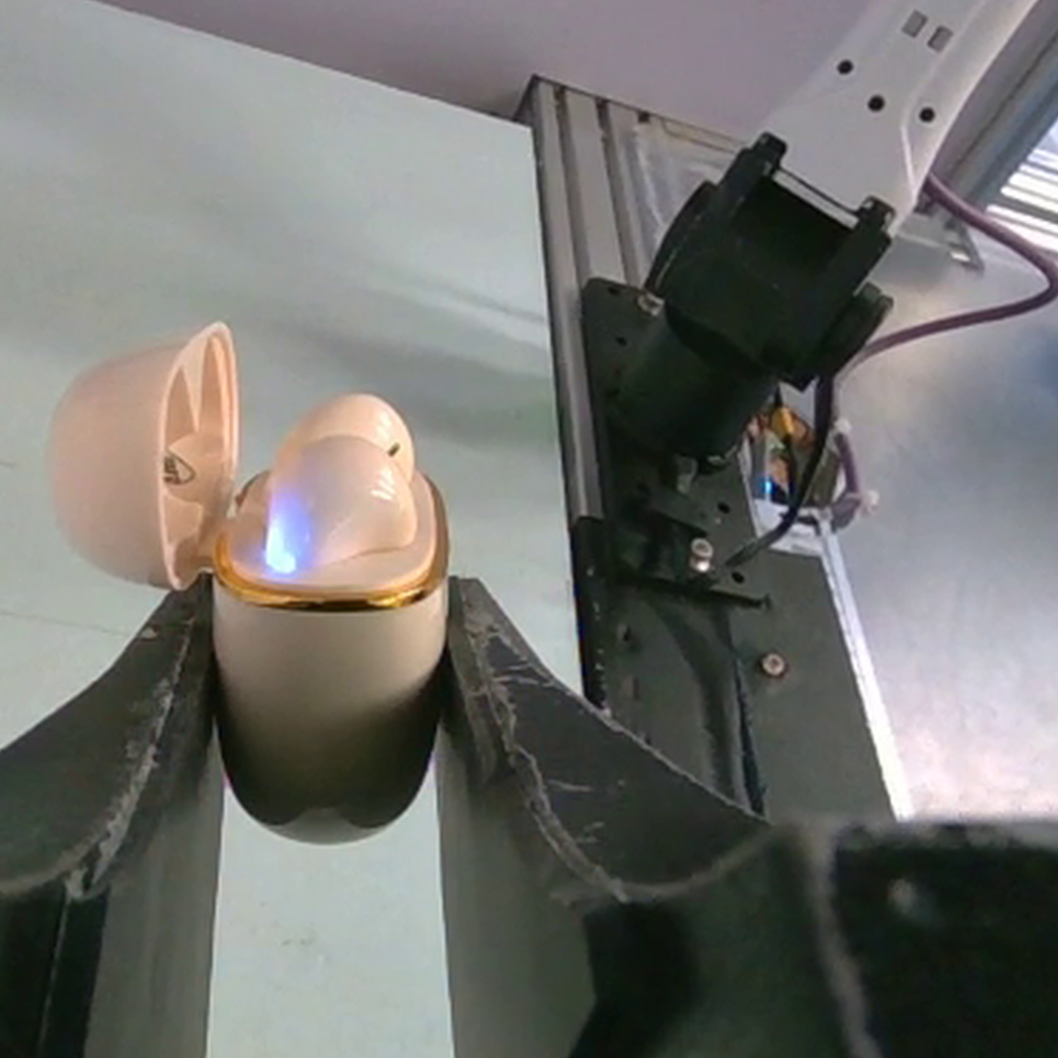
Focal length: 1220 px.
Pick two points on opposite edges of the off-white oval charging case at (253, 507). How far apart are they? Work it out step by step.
True span ≈ 5.0 cm
Edges: (151, 350), (424, 771)
Span in the image = √((424 − 151)² + (771 − 350)²) = 502 px
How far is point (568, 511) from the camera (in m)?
0.54
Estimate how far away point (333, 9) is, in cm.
76.8
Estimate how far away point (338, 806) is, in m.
0.12
